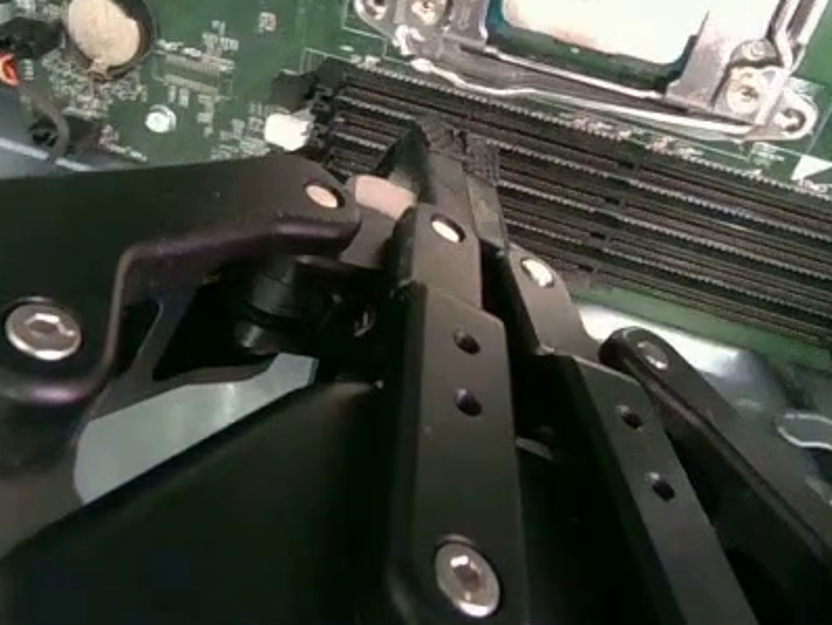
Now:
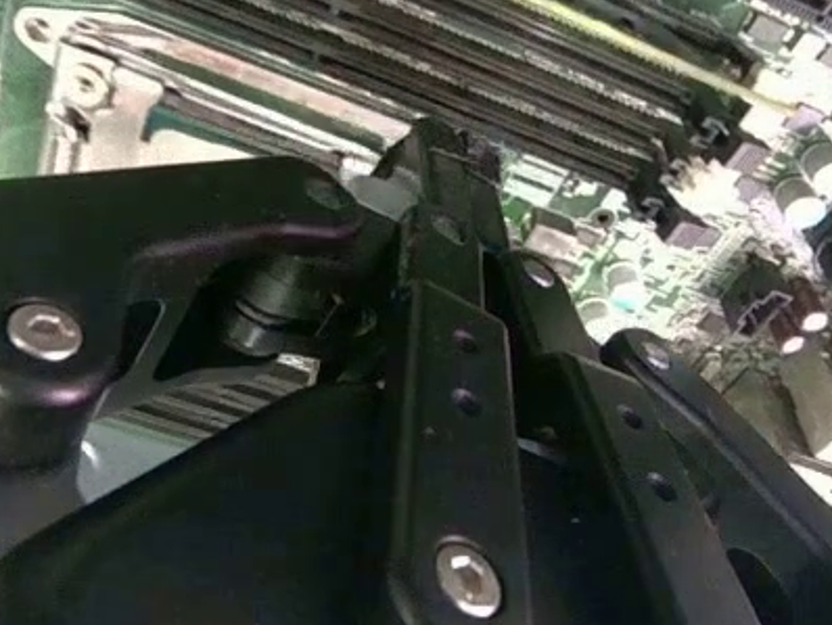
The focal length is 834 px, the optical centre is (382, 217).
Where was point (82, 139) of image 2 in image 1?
out of view
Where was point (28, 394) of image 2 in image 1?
on the gripper
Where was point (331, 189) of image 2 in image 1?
on the gripper
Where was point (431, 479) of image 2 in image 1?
on the gripper
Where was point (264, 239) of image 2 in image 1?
on the gripper
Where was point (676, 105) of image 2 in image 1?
out of view
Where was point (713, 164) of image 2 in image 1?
out of view
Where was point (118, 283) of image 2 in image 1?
on the gripper
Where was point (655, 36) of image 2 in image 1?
out of view
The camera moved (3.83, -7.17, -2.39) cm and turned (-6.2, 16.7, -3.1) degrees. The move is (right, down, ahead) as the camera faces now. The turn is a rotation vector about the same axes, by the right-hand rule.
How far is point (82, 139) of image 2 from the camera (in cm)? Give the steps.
In image 1: out of view, so can't triangulate
Depth by eye ≈ 17.7 cm
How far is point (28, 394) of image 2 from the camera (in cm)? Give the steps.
In image 1: it moves with the camera, so can't triangulate
Depth by eye ≈ 6.4 cm
